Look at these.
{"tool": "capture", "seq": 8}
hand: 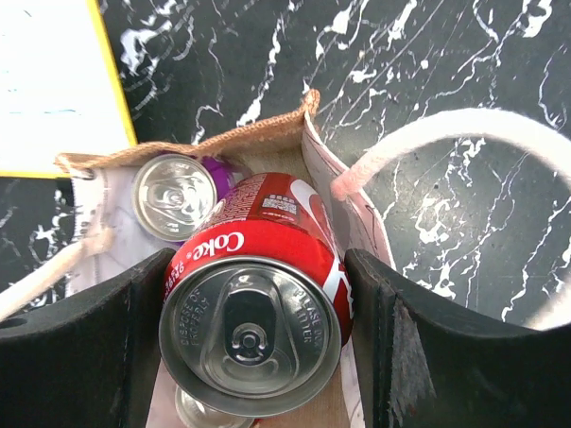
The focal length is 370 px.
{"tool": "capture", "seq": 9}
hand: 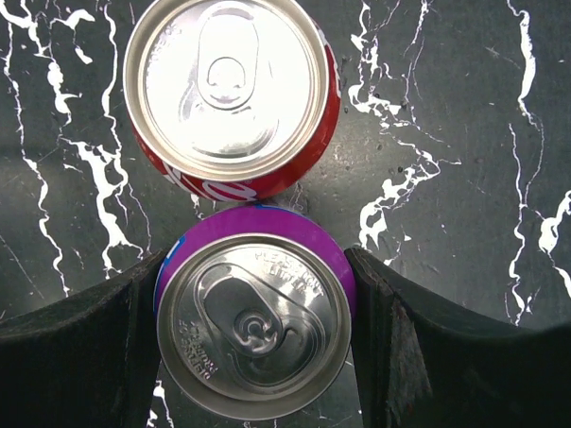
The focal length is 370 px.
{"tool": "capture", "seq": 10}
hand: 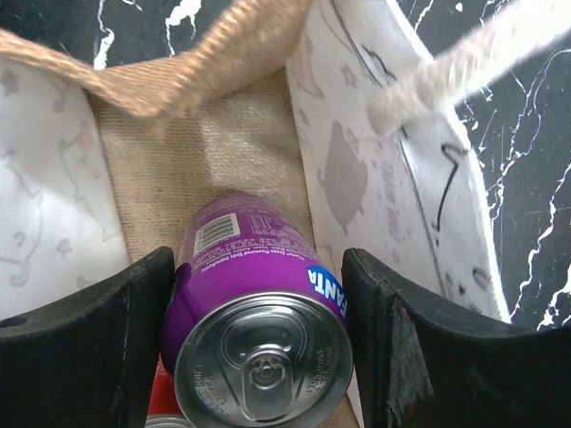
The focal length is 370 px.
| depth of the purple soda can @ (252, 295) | 10.5 centimeters |
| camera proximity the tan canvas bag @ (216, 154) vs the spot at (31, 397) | the spot at (31, 397) |
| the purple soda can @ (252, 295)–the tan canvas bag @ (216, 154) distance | 14.1 centimeters |
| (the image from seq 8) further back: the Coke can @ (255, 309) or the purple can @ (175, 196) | the purple can |
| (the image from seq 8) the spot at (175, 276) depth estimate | 11.6 centimeters |
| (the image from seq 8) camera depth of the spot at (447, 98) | 31.6 centimeters |
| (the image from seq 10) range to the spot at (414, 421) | 8.3 centimeters |
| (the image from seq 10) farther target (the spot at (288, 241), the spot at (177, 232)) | the spot at (177, 232) |
